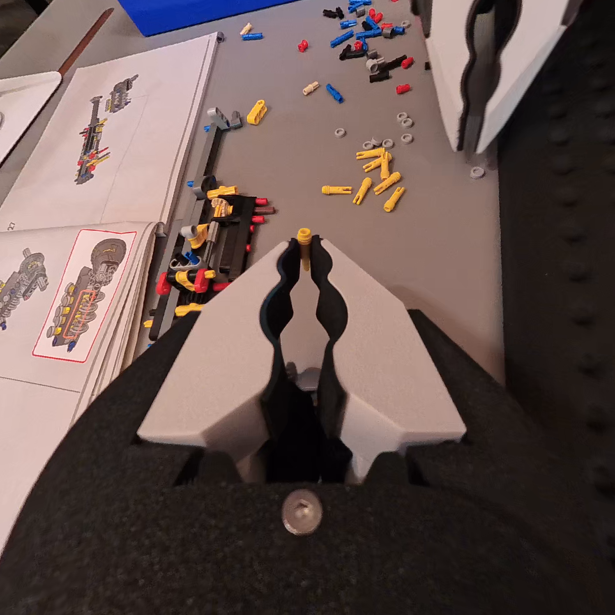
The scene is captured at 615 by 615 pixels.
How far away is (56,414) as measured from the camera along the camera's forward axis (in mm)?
210

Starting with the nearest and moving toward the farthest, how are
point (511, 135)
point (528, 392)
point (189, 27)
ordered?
point (528, 392), point (511, 135), point (189, 27)

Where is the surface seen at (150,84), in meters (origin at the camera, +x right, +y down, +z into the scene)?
(-0.172, -0.244, 0.340)

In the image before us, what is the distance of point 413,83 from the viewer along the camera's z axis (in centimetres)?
25.3

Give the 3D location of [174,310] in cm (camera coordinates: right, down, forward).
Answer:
(-8.6, 0.1, 21.4)

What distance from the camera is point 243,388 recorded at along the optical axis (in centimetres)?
7.5

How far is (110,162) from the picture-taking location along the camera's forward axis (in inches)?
11.77

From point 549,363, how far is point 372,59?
0.882 ft

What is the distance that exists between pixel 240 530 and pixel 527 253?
17.8 cm

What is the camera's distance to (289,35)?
0.319 metres

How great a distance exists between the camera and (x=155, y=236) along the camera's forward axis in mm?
242

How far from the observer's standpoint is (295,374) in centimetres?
18.9

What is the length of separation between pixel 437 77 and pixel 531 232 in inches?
4.04

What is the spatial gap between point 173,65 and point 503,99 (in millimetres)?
345

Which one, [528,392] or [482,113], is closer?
[528,392]

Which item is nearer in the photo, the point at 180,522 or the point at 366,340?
the point at 180,522

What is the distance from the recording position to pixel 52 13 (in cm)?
50.0
